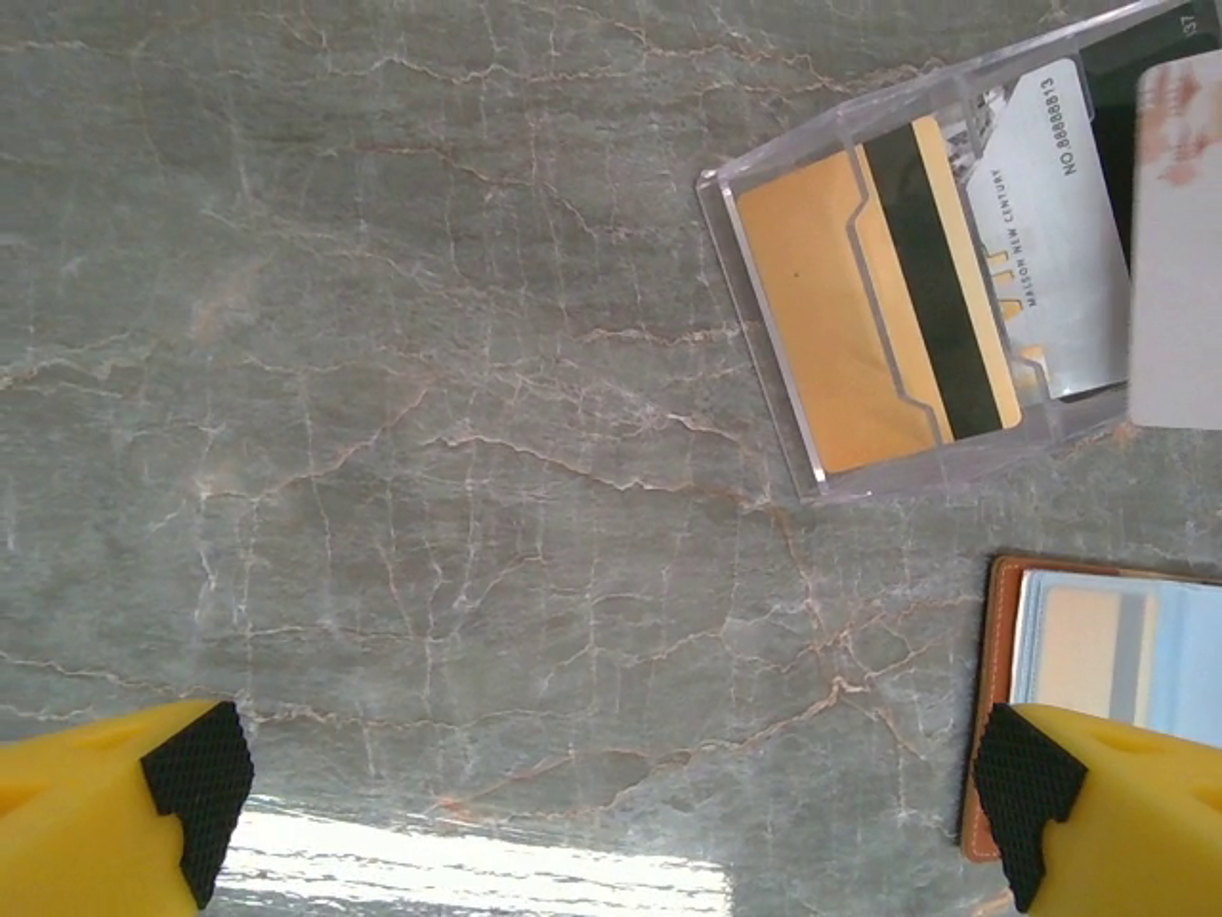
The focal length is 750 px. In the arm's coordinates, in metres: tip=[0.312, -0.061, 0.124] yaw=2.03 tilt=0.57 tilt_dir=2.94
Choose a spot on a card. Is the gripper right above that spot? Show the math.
Card: at (1177, 266)
Spot straight below the gripper: (460, 586)
Gap right in the picture ≈ 0.158 m
Gap up in the picture ≈ 0.077 m
Picture right, in the arm's axes = (cos(yaw), sin(yaw)) = (cos(2.03), sin(2.03)) = (-0.443, 0.896)
Picture up, in the arm's axes = (-sin(yaw), cos(yaw)) = (-0.896, -0.443)
Move = gap right · picture right + gap up · picture up = 0.158 · (-0.443, 0.896) + 0.077 · (-0.896, -0.443) = (-0.139, 0.107) m
New position = tip + move = (0.312, -0.061) + (-0.139, 0.107) = (0.173, 0.046) m
Length of the move = √((-0.139)² + 0.107²) = 0.175 m
Lined up (within 0.02 m)? 0.175 ≥ 0.02, so no
